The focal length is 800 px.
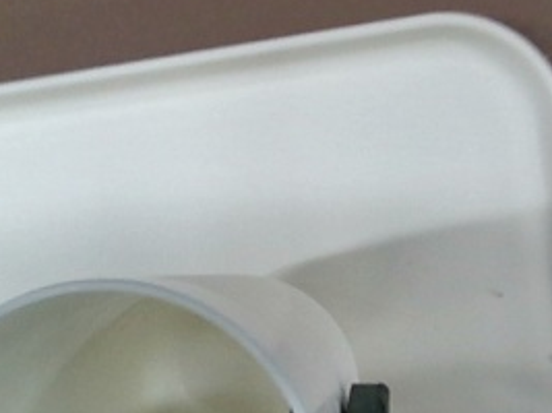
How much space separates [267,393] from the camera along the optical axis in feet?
0.720

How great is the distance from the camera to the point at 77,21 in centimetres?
24.8

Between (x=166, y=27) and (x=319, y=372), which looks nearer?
(x=319, y=372)

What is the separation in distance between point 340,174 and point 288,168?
1.5 cm

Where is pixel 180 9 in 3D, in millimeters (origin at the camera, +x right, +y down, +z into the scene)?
(-28, -58, 238)

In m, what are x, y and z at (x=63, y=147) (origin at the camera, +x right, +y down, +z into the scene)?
(-0.062, -0.018, 0.247)

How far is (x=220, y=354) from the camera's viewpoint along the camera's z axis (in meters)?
0.223

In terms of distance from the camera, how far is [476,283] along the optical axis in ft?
0.701

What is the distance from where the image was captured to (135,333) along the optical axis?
22.0cm

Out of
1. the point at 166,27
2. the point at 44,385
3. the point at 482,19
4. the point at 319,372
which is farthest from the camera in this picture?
the point at 166,27

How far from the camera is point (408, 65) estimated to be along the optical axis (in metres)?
0.215

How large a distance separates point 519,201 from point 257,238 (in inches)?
2.91

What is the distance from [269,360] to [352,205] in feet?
0.304

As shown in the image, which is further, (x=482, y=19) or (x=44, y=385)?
(x=482, y=19)

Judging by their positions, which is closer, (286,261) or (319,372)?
(319,372)

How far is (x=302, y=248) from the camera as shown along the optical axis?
22.7 centimetres

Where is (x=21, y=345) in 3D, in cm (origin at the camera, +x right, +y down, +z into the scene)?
(-5.2, 2.8, 17.7)

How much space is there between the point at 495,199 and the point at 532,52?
0.041 m

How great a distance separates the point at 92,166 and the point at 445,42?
110 mm

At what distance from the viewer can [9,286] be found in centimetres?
25.5

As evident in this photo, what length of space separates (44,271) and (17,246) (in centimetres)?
1.1

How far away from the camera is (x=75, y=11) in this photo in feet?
0.812

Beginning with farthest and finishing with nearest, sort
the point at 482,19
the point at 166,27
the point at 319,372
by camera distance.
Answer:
the point at 166,27 > the point at 482,19 > the point at 319,372
